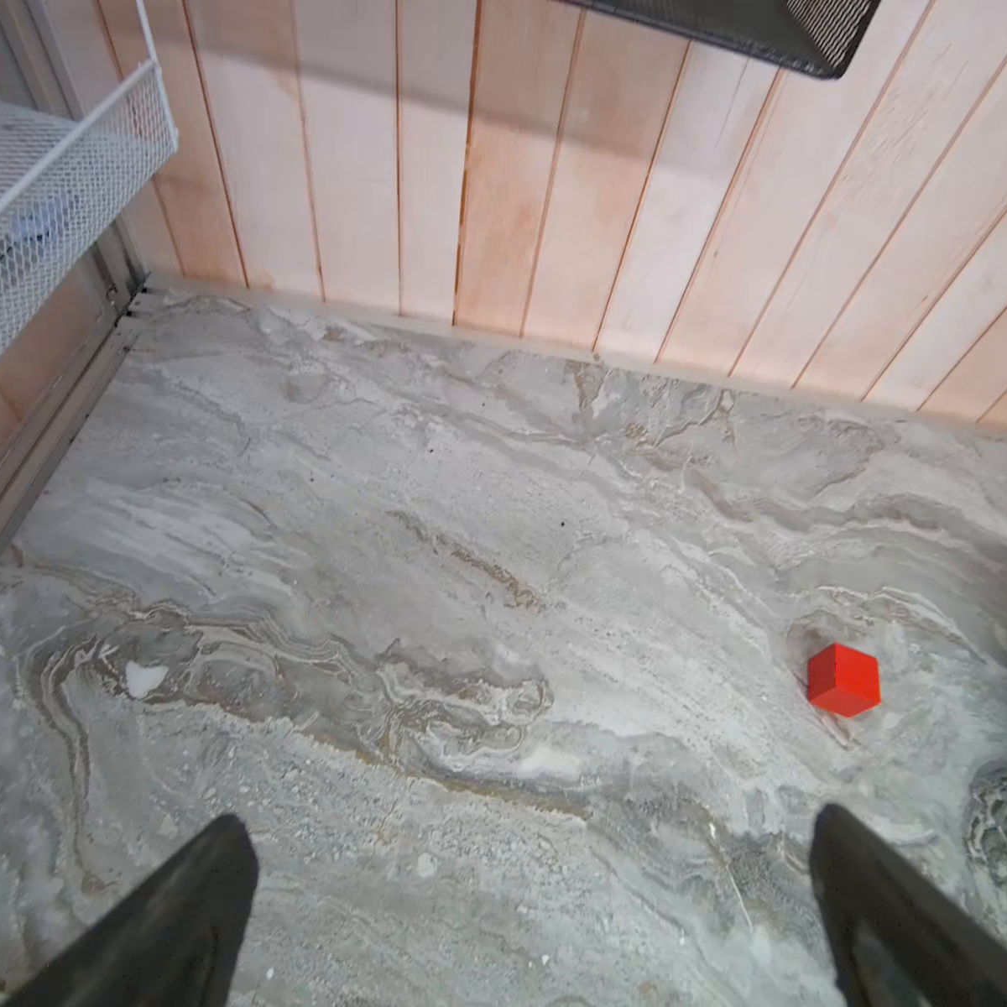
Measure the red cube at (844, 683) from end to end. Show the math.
Actual span ≈ 4.4 cm
Endpoints: (844, 645), (844, 718)
Apparent span = 718 - 645 = 73 px
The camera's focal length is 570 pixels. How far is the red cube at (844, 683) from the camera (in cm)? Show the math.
Depth = focal length × actual span / apparent span = 570 × 4.4 / 73 = 34.4 cm
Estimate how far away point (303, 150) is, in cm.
41.4
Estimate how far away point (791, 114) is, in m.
0.388
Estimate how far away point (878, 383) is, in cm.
55.3
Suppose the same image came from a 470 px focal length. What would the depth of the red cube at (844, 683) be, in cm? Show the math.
Depth = focal length × actual span / apparent span = 470 × 4.4 / 73 = 28.3 cm
